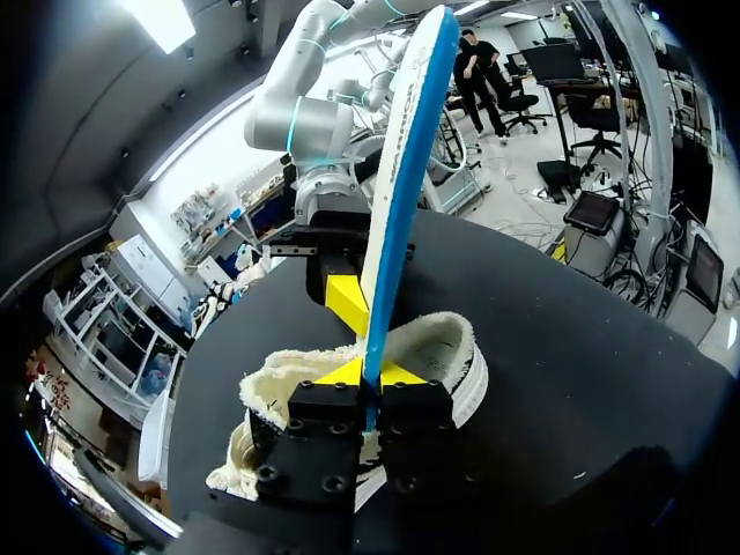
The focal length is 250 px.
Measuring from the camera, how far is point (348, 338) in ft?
0.878

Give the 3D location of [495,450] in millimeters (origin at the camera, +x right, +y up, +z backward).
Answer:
(81, -117, -113)

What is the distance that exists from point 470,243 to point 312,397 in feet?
0.839

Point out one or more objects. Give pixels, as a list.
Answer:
- shoe (445, 348)
- insole (405, 152)

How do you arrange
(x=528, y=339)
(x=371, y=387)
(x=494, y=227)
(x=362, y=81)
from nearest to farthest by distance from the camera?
(x=371, y=387) < (x=528, y=339) < (x=362, y=81) < (x=494, y=227)

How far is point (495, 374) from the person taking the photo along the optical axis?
0.156 meters

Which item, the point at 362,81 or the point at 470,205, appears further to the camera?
the point at 470,205

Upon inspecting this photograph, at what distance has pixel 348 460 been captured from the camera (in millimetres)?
54

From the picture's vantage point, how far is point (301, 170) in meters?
0.332

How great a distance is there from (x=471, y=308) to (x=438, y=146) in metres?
1.946

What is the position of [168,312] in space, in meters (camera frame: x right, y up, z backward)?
(-3.008, -0.600, -2.631)

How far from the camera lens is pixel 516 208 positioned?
4.754 feet

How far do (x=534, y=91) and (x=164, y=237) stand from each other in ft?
21.666

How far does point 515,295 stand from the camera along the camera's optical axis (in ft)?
0.636

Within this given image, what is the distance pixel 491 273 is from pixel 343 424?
21.0cm

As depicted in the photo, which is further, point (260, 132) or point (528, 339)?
point (260, 132)

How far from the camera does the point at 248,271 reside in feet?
3.971

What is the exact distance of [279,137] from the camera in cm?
28.6
